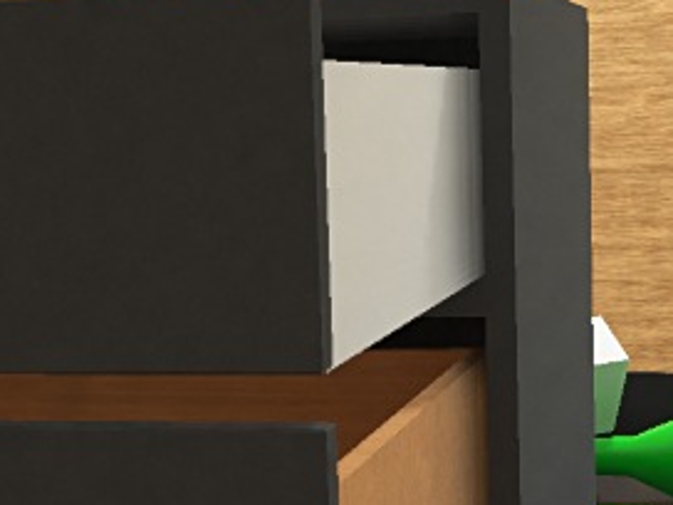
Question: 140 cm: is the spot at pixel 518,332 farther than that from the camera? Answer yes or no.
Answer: no

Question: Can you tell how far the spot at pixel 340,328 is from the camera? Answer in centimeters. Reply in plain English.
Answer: Roughly 54.0 cm from the viewpoint.

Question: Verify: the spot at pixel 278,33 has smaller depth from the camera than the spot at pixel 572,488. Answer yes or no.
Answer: yes

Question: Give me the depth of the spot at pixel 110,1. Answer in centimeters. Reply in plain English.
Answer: It's about 51.6 cm away.

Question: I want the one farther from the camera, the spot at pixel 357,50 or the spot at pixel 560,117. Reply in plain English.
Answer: The more distant is the spot at pixel 357,50.

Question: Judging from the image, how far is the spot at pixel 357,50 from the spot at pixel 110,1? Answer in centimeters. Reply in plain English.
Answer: Around 55.2 cm, point to point.

